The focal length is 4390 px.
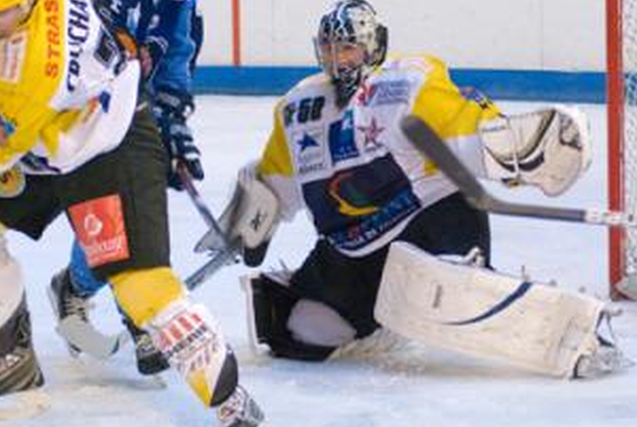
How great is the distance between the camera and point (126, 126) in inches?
325

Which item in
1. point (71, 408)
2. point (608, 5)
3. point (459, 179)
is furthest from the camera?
point (608, 5)

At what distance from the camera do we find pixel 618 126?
1072 centimetres

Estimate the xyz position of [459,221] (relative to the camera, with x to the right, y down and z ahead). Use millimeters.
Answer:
(306, 18, 9522)

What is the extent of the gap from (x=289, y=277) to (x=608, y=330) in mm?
804

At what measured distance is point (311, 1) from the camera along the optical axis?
57.7 feet

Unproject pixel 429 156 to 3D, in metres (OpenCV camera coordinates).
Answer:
(0.19, -0.10, 7.58)

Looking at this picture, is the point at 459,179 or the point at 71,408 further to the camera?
the point at 71,408

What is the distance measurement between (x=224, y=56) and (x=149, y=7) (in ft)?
26.3

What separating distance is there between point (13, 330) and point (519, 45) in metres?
8.51

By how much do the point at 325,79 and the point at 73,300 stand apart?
0.79 m

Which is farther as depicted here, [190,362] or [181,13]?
[181,13]

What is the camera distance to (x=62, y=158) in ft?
26.8

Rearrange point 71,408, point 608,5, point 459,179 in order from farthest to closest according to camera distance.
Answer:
1. point 608,5
2. point 71,408
3. point 459,179

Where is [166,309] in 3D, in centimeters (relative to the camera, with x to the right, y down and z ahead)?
(-28, 17, 803)

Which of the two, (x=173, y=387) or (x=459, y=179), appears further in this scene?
(x=173, y=387)

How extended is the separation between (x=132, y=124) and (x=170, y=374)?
1.23 m

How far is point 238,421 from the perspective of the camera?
8220 mm

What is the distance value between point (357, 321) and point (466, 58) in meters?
7.88

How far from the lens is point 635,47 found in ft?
36.3

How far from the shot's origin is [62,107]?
802 centimetres

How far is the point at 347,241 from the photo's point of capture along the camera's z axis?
31.5 feet

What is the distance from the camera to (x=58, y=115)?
813cm
